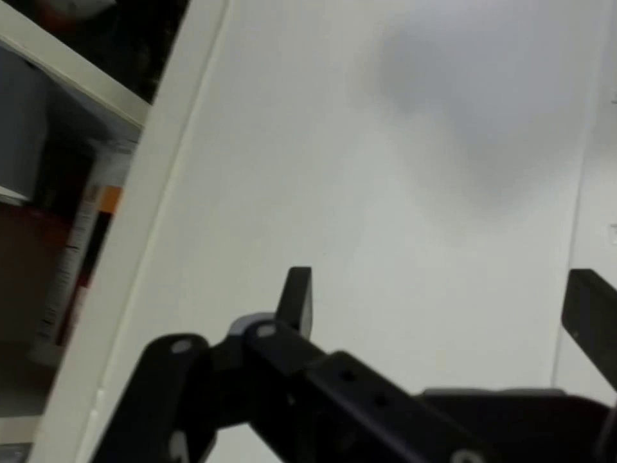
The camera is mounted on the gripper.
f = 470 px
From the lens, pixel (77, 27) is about 52 centimeters away.
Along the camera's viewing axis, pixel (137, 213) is 44 centimeters out.
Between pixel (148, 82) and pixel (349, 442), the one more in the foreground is pixel (349, 442).
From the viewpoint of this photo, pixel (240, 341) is 11 centimeters away.
